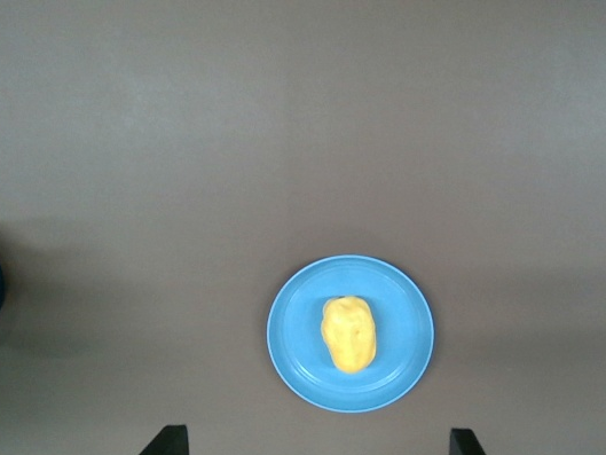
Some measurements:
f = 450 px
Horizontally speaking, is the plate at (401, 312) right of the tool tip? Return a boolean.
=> true
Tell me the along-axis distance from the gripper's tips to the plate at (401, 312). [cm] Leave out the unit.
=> 36.8
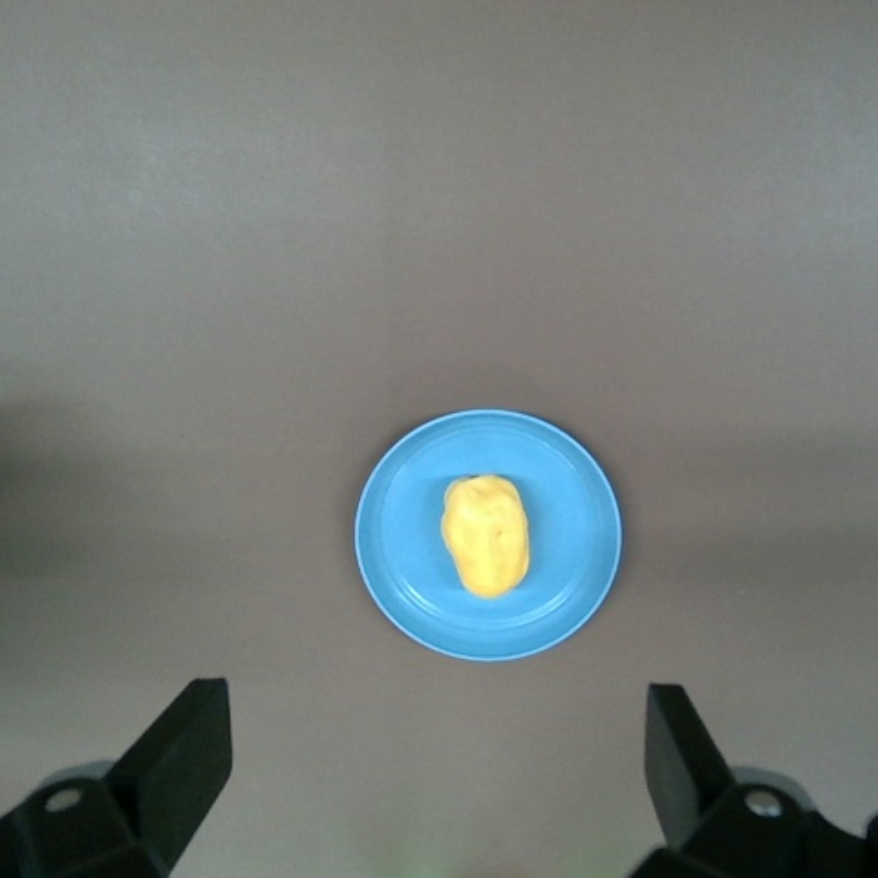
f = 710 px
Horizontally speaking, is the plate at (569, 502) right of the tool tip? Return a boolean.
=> true
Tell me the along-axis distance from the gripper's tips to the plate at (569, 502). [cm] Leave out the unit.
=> 36.9
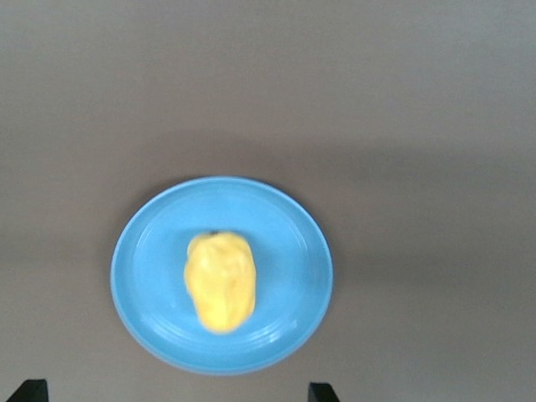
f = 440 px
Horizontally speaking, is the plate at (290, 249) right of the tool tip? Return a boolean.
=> true
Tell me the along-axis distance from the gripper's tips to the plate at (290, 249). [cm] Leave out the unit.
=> 23.4
